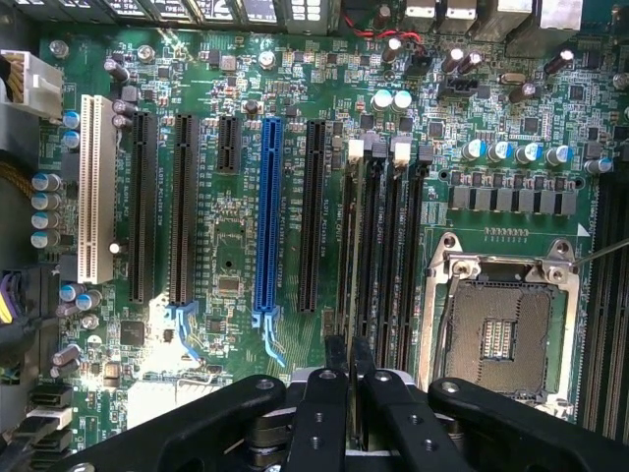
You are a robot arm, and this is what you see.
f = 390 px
> Going by depth from the camera, is the white end clips located at [356, 150] the nearer one relative to the point at [613, 449]? (yes/no)
no
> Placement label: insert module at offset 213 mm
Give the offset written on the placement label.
213 mm
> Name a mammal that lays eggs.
The platypus is a mammal that lays eggs.
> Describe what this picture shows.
A black robotic gripper reaches over a green computer motherboard with expansion slots, memory slots and a processor socket.
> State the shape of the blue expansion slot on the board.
It is a long, narrow rectangle.
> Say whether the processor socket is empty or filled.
Empty
> Out of the metal CPU socket located at [502, 333] and the point at [475, 422], which is closer in?
the point at [475, 422]
